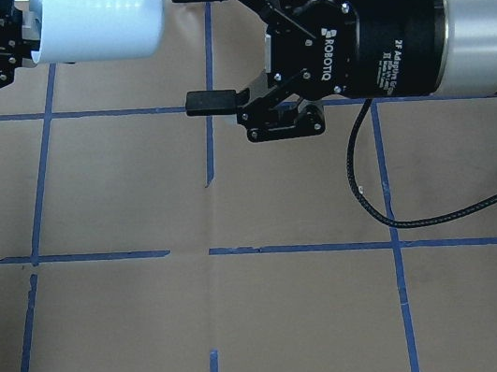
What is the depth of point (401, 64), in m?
0.42
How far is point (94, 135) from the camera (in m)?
0.98
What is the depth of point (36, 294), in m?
0.87
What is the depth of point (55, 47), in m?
0.43
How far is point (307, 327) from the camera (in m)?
0.83
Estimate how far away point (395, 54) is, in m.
0.42
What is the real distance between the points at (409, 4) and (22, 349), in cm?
62.1
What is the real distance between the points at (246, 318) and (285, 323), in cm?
4.9
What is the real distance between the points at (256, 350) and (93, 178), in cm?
34.4
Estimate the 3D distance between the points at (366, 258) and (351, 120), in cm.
22.6
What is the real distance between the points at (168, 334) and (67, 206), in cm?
24.2
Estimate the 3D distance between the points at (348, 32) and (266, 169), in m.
0.52
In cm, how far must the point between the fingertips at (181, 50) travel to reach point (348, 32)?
11.6
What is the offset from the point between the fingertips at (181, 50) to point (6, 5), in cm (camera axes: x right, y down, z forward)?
-11.6, -2.2, -2.6
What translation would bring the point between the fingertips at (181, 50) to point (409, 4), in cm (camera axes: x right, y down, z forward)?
14.5, -1.3, -4.9
